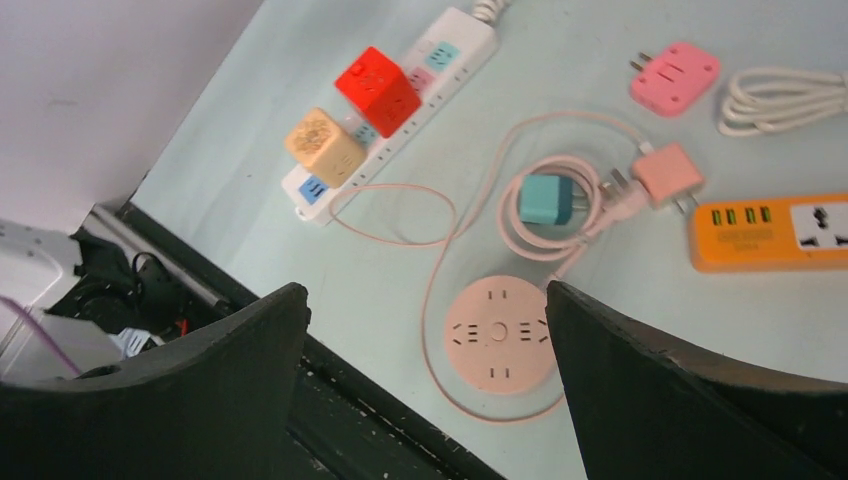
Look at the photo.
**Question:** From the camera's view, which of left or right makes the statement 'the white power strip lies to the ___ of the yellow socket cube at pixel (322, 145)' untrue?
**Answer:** left

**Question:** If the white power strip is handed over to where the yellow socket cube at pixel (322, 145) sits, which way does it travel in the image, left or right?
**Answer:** left

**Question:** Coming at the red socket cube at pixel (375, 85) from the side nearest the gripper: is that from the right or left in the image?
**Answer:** right

